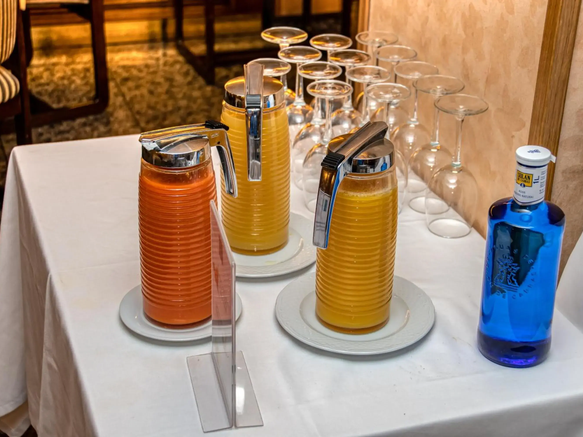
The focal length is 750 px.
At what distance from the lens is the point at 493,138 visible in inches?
49.8

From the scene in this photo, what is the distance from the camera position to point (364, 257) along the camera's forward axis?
0.89m

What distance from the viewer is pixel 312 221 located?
123cm

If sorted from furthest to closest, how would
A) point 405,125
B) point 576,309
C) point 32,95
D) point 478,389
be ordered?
1. point 32,95
2. point 405,125
3. point 576,309
4. point 478,389

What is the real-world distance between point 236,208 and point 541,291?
0.45 meters

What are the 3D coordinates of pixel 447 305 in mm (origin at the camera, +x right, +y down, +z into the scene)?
(214, 119, 1023)

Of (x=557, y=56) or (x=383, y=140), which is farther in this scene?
(x=557, y=56)

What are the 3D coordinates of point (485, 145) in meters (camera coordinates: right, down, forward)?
(0.33, -0.13, 1.29)

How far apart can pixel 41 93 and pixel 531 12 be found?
3162mm

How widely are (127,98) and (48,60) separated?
2.45 ft

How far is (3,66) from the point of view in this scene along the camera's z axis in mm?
2734

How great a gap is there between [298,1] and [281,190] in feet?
12.9

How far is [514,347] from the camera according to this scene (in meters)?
0.88

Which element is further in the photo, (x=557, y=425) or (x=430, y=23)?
(x=430, y=23)

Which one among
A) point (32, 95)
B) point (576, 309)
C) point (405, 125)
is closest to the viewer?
point (576, 309)

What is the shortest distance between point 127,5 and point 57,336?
4.40 meters

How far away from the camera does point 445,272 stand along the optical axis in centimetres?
111

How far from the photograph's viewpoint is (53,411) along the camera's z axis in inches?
42.4

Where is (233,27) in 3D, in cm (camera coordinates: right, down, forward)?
(-39, -127, 498)

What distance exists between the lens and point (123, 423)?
80 cm

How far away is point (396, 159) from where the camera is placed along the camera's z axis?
128cm

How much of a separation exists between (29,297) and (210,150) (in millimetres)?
594
